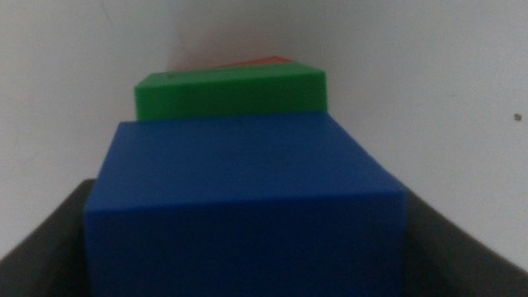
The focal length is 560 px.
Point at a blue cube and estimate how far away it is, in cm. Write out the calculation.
Position in the image: (247, 206)
Edges: (87, 204), (405, 204)
Span in pixels = 405 - 87 = 318 px
True span ≈ 5.7 cm
Depth = focal length · true span / span in pixels = 560 · 5.7 / 318 = 10.0 cm
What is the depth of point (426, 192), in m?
0.250
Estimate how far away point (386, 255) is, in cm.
10.1
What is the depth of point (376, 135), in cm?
24.7
